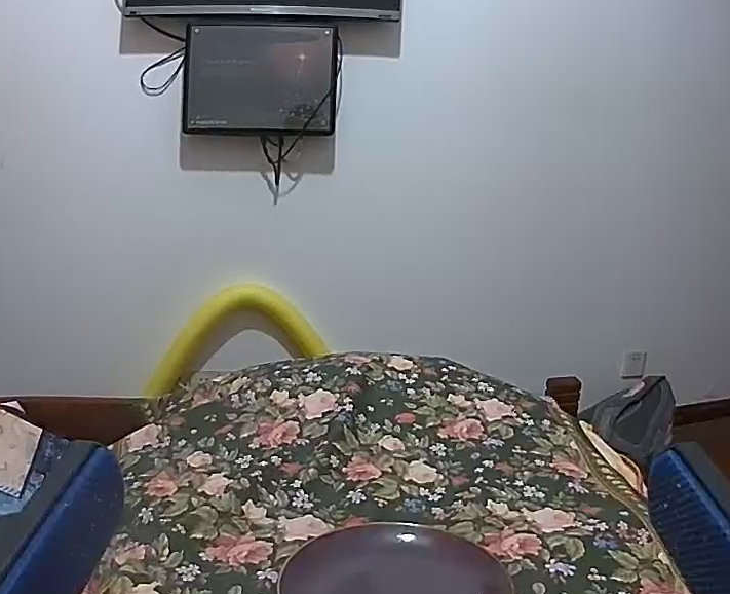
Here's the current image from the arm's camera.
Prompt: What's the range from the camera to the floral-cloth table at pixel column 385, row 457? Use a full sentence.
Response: Along the camera's viewing axis, the floral-cloth table at pixel column 385, row 457 is 0.76 metres out.

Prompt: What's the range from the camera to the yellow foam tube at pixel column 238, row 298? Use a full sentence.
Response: Along the camera's viewing axis, the yellow foam tube at pixel column 238, row 298 is 1.67 metres out.

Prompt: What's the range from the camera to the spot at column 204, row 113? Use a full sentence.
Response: Along the camera's viewing axis, the spot at column 204, row 113 is 1.50 metres out.

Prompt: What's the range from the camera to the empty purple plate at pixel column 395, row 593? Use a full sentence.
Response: Along the camera's viewing axis, the empty purple plate at pixel column 395, row 593 is 0.49 metres out.

